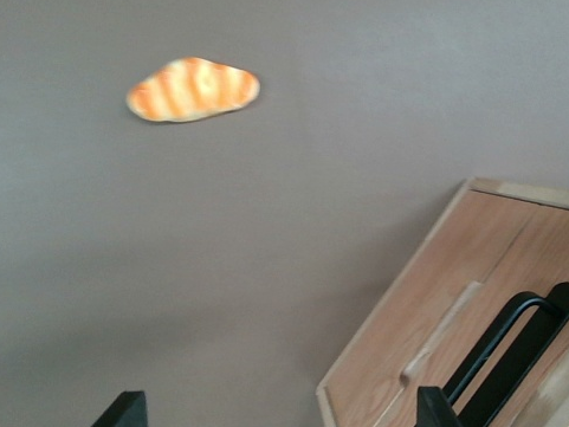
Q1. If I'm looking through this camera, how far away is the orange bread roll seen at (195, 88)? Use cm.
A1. 47.9

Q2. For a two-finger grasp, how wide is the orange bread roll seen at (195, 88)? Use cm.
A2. 6.3

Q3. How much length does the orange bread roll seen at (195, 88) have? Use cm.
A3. 13.1

